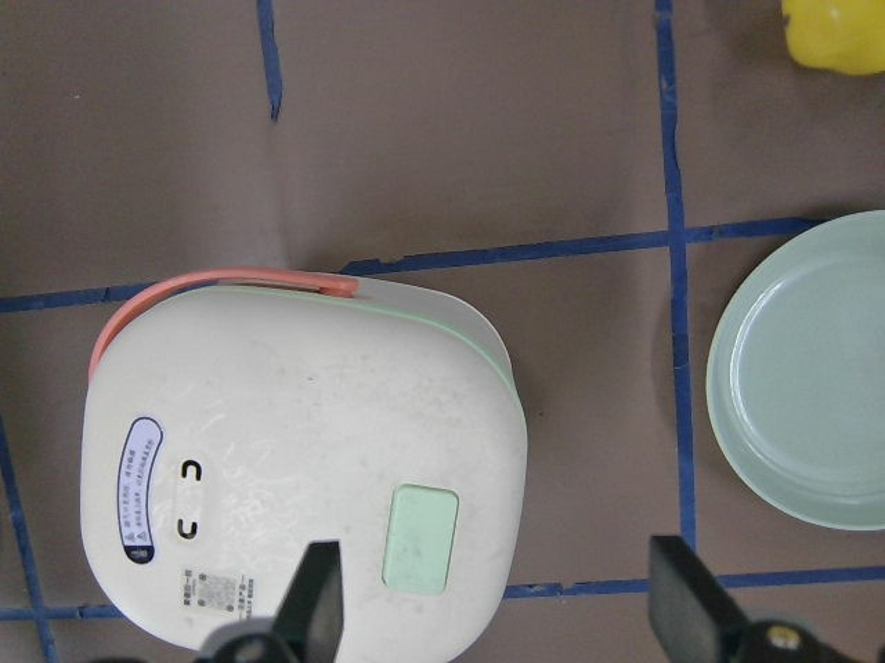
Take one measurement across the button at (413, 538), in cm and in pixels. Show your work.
True size ~ 2.5 cm
Edge pixels: (387, 535), (451, 544)
Apparent size = sqrt((451 - 387)**2 + (544 - 535)**2) = 65 px
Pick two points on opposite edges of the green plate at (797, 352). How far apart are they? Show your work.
True size ~ 17.4 cm
Edge pixels: (795, 239), (795, 515)
Apparent size = 515 - 239 = 276 px
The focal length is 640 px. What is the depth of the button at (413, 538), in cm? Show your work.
Distance from the camera = focal length * true size / apparent size = 640 * 2.5 / 65 = 24.6 cm
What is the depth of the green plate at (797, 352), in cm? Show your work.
Distance from the camera = focal length * true size / apparent size = 640 * 17.4 / 276 = 40.3 cm
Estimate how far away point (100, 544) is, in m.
0.263
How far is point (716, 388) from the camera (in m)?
0.396
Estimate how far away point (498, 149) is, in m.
0.400
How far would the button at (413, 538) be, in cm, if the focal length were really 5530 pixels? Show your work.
Distance from the camera = focal length * true size / apparent size = 5530 * 2.5 / 65 = 212.7 cm
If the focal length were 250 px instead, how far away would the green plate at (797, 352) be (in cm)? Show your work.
Distance from the camera = focal length * true size / apparent size = 250 * 17.4 / 276 = 15.8 cm
